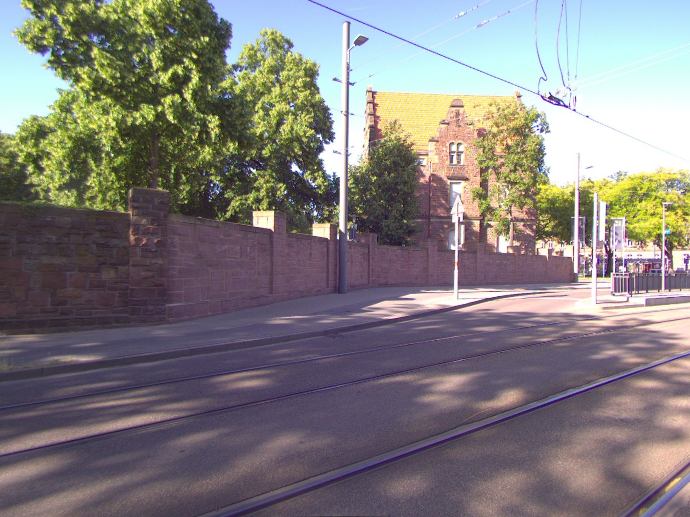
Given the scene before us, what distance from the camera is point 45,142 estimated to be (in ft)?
52.4

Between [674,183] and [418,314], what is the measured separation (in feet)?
179

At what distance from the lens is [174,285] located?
9.42 meters

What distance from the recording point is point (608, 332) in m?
9.42

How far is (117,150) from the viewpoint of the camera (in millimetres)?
18235

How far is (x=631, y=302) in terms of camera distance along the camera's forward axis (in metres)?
16.4

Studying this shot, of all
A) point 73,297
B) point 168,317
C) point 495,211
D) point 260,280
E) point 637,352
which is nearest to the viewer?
point 637,352

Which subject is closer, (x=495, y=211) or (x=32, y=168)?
(x=32, y=168)

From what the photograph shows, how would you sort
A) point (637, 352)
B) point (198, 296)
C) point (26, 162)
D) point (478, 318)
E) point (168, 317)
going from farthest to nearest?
point (26, 162), point (478, 318), point (198, 296), point (168, 317), point (637, 352)

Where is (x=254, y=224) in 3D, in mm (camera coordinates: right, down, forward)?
(-2589, -930, 12198)

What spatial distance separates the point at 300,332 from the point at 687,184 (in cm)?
5929

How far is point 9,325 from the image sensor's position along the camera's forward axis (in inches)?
303

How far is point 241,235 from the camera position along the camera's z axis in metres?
11.6

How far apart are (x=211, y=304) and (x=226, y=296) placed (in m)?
0.59

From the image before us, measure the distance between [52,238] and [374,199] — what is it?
20.1 meters

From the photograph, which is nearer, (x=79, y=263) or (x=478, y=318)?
(x=79, y=263)

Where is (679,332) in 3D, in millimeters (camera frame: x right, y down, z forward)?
(7554, 1614, 9548)

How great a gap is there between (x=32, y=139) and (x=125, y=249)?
11.9 meters

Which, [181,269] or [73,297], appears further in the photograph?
[181,269]

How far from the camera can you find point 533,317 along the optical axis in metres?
11.9

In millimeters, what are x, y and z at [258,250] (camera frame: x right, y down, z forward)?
(-2528, -242, 12471)

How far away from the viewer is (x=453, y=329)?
962 cm

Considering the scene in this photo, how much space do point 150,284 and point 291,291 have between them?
5604 mm
